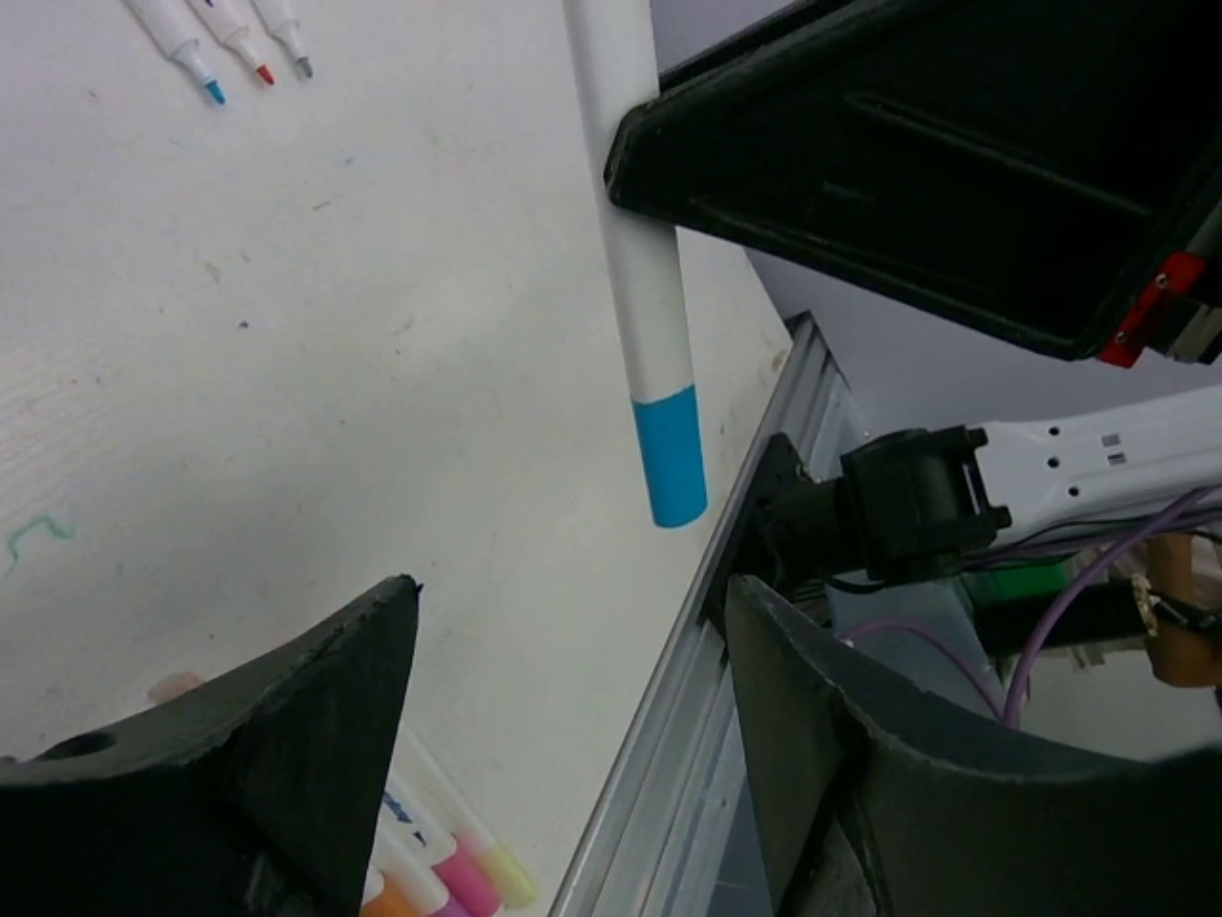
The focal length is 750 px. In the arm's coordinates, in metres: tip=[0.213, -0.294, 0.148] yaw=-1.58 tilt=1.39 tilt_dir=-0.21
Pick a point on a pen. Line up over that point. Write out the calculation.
Pen: at (184, 48)
Spot straight below the gripper: (250, 677)
Error right in the image ≈ -0.077 m
Error up in the image ≈ 0.211 m
Image right, in the arm's axes = (cos(yaw), sin(yaw)) = (cos(-1.58), sin(-1.58)) = (-0.009, -1.000)
Image up, in the arm's axes = (-sin(yaw), cos(yaw)) = (1.000, -0.009)
Move = error right · image right + error up · image up = -0.077 · (-0.009, -1.000) + 0.211 · (1.000, -0.009) = (0.212, 0.075) m
Target = tip + move = (0.213, -0.294) + (0.212, 0.075) = (0.425, -0.219) m
Distance to move = √(0.212² + 0.075²) = 0.225 m
Already lined up (within 0.02 m)? 0.225 ≥ 0.02, so no
